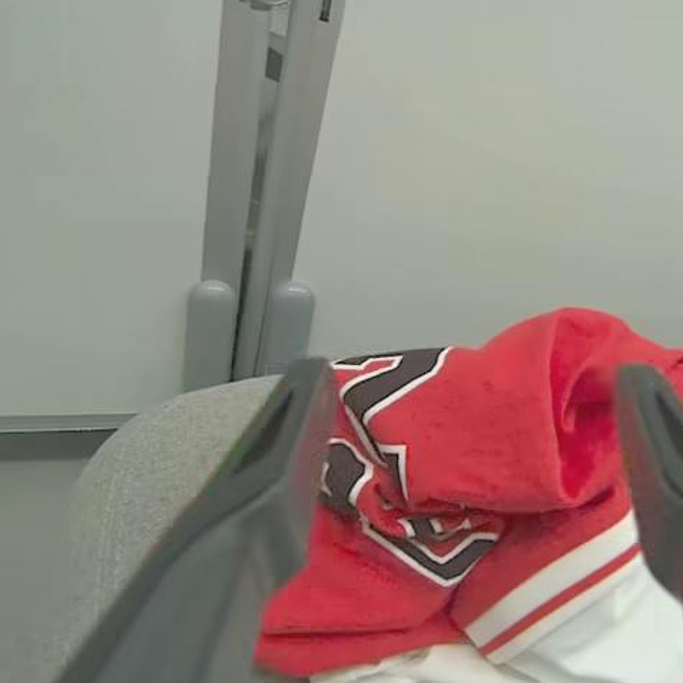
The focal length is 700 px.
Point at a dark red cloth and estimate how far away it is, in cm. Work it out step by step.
Position in the image: (477, 537)
Edges: (476, 348), (501, 659)
Size in pixels = √((501 - 476)² + (659 - 348)²) = 312 px
Physical size ≈ 10.8 cm
Distance from the camera = focal length · physical size / size in pixels = 700 · 10.8 / 312 = 24.2 cm
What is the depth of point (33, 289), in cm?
57.4
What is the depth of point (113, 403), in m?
0.67
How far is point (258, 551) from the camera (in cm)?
8.2
